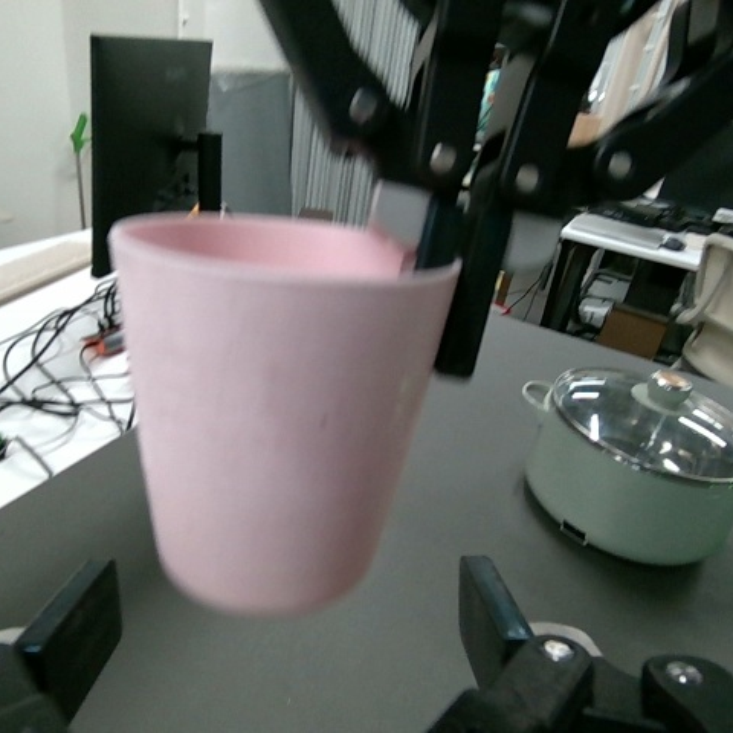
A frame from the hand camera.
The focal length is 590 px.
1. Depth to the pink cup at (278, 413), please. Report lengths in cm. Answer in JSON.
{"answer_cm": 11.5}
